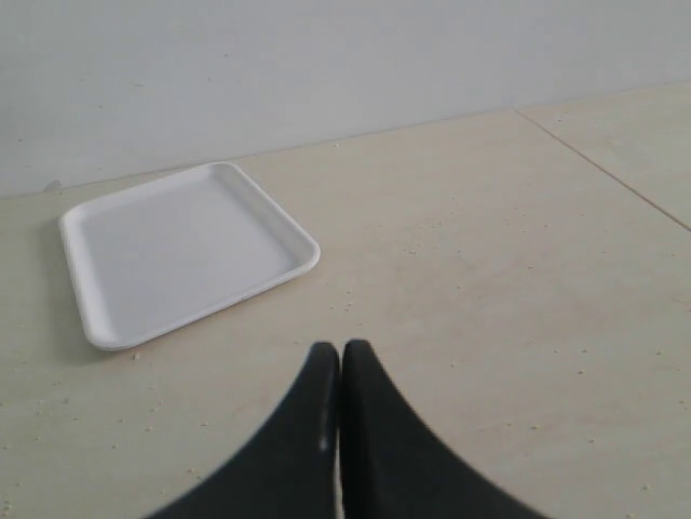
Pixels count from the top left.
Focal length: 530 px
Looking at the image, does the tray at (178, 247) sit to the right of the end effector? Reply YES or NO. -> NO
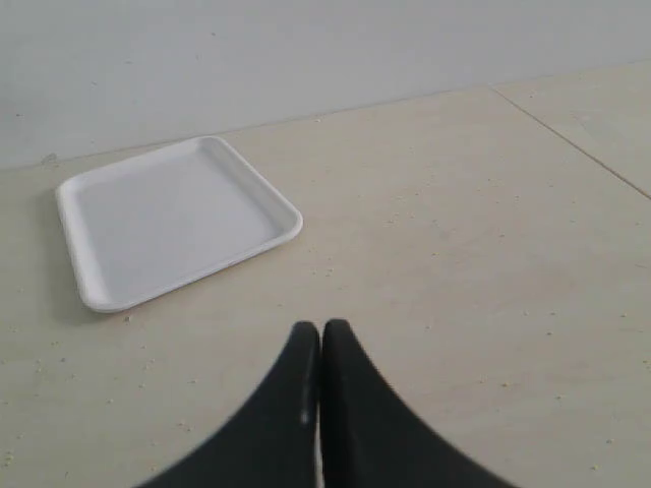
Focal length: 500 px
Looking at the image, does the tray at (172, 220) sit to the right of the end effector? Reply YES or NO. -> NO
